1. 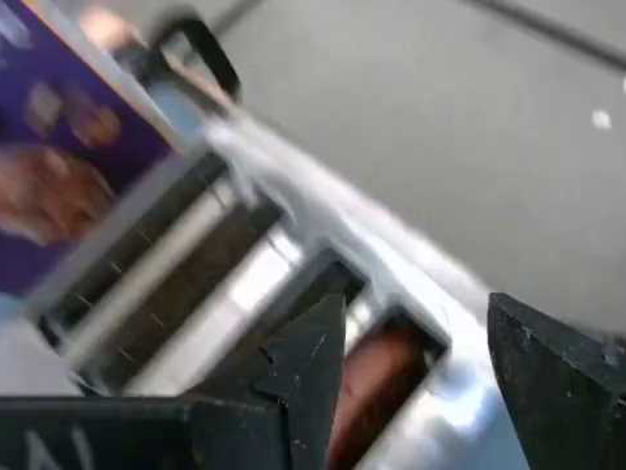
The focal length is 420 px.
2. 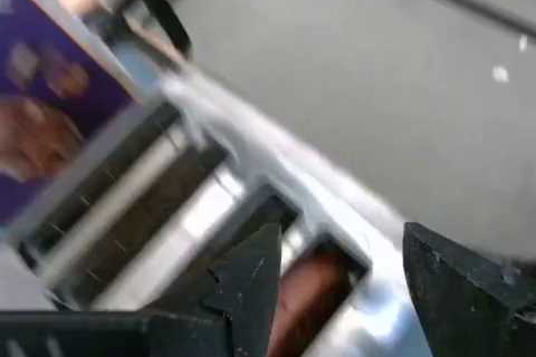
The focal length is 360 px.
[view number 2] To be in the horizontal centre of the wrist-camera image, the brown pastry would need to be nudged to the right.
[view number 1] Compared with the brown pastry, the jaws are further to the right in the image.
